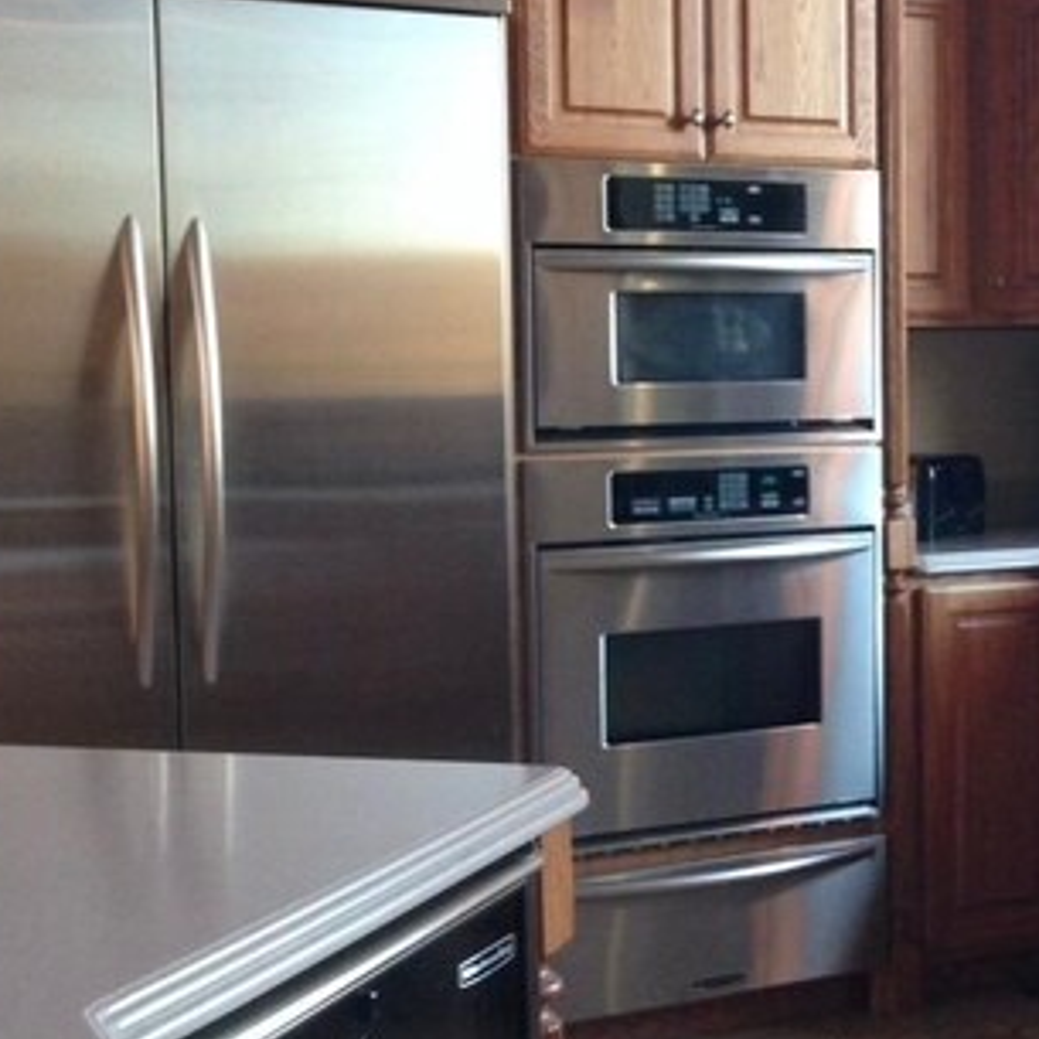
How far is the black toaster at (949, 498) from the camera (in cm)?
400.8
